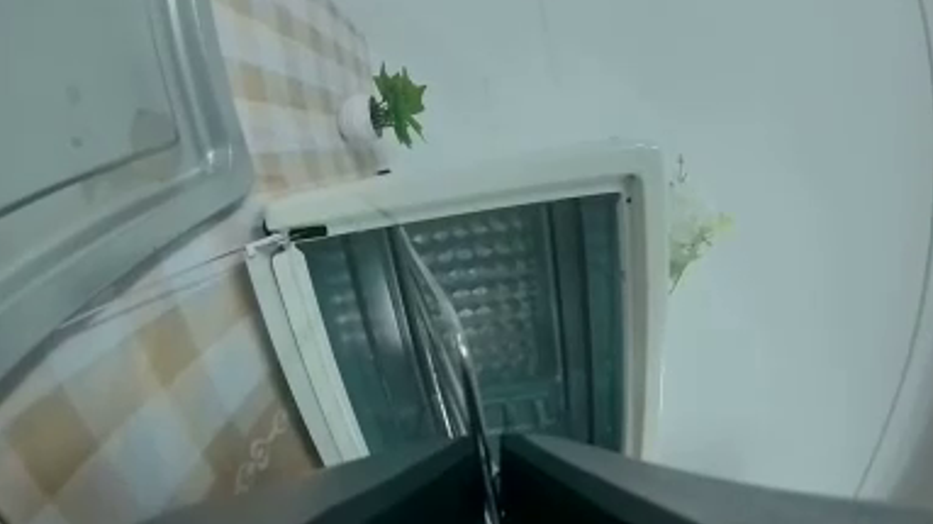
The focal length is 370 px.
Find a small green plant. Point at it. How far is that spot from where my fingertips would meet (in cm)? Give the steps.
Where the fingertips would meet: pixel (508, 423), depth: about 11.0 cm
Small green plant: pixel (398, 96), depth: about 40.0 cm
Forward = object depth - fingertip depth = 40.0 - 11.0 = 29.0 cm
Right of the fingertips: about -10.6 cm
Down from the fingertips: about -23.8 cm
Total distance = sqrt(forward^2 + right^2 + down^2) = sqrt(29.0^2 + (-10.6)^2 + (-23.8)^2) = 39.0 cm
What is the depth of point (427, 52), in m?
0.557
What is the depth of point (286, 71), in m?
0.287
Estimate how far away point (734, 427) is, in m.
0.727
